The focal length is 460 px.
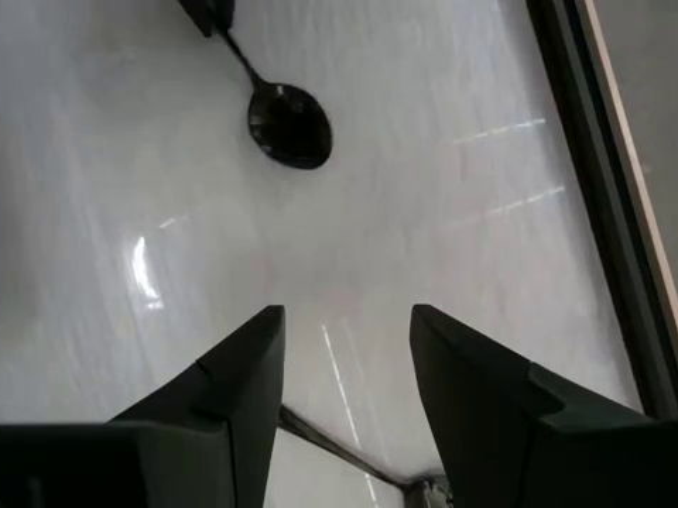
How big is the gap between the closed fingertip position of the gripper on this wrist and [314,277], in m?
0.144

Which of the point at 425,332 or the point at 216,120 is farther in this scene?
the point at 216,120

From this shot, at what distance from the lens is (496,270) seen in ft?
0.889

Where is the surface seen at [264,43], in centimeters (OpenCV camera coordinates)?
(-4.0, -11.4, 24.7)

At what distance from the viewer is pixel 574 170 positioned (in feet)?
0.916

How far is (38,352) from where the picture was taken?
0.747 feet

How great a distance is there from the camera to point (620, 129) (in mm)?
268

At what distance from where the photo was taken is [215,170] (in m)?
0.243

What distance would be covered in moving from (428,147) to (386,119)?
29 mm

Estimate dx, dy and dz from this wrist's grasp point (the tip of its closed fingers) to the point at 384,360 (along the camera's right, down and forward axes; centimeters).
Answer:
(2.0, 4.1, 15.0)

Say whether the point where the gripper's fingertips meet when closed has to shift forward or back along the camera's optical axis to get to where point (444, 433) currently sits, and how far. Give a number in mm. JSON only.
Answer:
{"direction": "back", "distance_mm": 18}

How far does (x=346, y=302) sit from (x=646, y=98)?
4.458 ft

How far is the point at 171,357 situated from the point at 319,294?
0.280 ft

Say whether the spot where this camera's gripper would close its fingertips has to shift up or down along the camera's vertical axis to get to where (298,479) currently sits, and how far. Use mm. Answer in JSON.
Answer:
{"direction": "down", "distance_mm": 105}

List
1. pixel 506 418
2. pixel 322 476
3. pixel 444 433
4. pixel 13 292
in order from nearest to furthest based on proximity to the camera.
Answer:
pixel 506 418
pixel 444 433
pixel 13 292
pixel 322 476

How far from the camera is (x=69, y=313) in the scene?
0.230 metres

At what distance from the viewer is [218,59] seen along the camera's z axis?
0.242 metres

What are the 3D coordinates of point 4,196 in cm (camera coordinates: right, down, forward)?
(-16.9, -2.9, 22.4)

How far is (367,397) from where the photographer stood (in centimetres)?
25.8

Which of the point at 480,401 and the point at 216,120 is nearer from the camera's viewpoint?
the point at 480,401

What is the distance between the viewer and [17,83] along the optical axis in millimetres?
225

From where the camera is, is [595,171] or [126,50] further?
[595,171]

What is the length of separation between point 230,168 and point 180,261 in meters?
0.056

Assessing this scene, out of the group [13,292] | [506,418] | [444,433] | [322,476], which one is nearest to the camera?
[506,418]

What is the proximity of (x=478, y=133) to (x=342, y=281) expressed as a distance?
11.5 cm

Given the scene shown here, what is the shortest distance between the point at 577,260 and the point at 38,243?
29.9 cm

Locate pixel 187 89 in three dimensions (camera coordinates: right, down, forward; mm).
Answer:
(-80, -87, 240)
